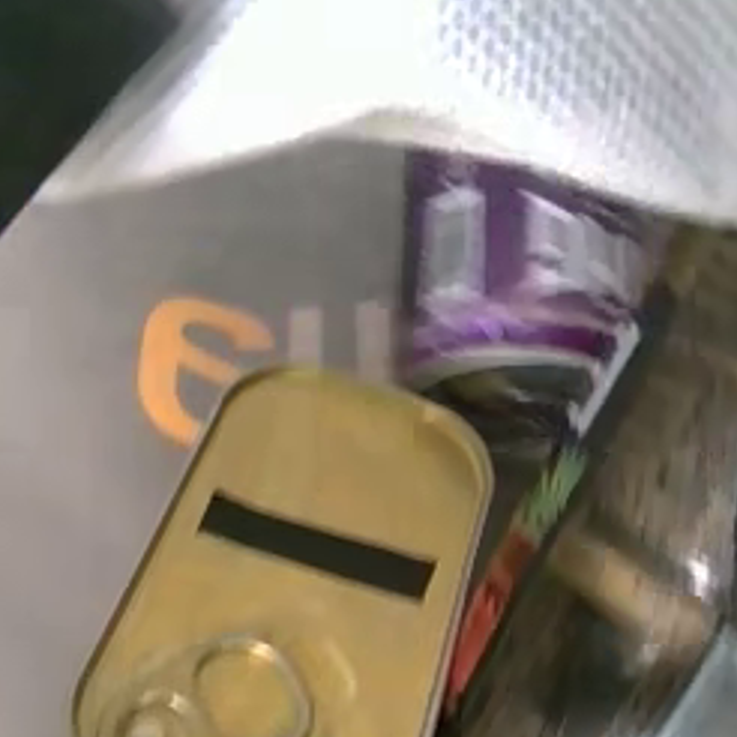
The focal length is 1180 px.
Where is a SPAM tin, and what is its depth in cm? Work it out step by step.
Location: (256, 696)
Edges: (122, 603), (434, 707)
Size in the image = sqrt((434 - 122)**2 + (707 - 603)**2) = 329 px
Real size ~ 5.8 cm
Distance = focal length * real size / size in the image = 1180 * 5.8 / 329 = 20.8 cm
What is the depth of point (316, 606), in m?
0.21
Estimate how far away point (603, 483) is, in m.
0.20
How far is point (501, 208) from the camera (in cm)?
23.9
